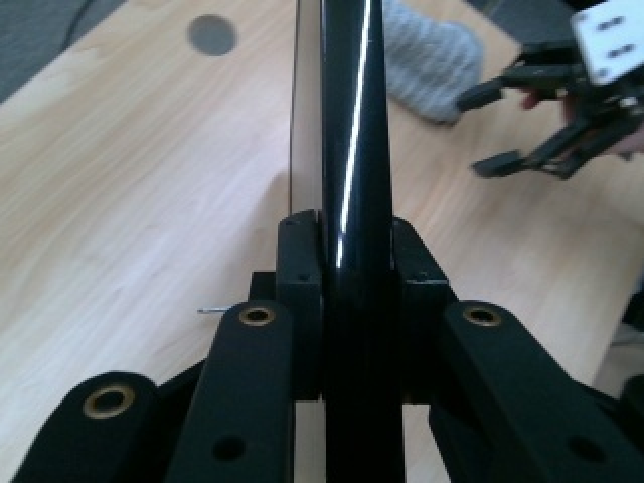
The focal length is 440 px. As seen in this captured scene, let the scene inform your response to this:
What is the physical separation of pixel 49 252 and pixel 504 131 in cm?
47.0

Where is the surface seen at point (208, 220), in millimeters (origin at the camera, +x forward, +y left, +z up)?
(388, 102, 19)

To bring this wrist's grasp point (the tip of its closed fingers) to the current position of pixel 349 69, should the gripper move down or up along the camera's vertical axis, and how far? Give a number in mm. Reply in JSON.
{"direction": "up", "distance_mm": 38}

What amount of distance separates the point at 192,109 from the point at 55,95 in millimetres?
121

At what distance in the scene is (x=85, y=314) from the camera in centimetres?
34.4

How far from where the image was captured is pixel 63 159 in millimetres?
369

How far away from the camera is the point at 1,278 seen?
335mm

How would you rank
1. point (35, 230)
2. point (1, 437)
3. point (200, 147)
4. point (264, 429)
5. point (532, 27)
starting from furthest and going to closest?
point (532, 27), point (200, 147), point (35, 230), point (1, 437), point (264, 429)

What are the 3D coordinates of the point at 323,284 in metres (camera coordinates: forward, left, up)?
(0.085, 0.000, -0.008)

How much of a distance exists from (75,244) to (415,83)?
0.36 metres

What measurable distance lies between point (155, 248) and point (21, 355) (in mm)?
131

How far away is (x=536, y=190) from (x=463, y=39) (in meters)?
0.18

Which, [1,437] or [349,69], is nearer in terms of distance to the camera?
[349,69]

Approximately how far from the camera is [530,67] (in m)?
0.36

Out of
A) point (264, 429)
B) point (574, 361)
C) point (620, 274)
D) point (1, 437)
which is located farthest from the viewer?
point (620, 274)

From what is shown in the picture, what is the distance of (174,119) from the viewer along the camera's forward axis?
1.322 ft

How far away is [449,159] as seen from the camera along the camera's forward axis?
468mm

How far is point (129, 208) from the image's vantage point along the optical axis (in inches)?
14.70

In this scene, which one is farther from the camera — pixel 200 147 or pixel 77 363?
pixel 200 147

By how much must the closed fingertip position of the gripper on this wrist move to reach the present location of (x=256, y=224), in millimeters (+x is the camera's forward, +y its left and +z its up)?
(287, 64, 18)

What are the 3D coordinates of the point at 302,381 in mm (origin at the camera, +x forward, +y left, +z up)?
(83, 4, -27)

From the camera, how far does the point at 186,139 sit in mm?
401

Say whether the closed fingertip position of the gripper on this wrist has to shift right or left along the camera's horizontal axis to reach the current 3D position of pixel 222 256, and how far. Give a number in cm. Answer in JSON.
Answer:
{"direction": "left", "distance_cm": 9.2}

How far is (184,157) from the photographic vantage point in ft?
1.30

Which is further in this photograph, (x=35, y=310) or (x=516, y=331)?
(x=35, y=310)

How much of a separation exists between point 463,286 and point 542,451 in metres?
0.40

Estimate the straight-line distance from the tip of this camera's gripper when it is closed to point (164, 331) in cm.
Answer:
28.9
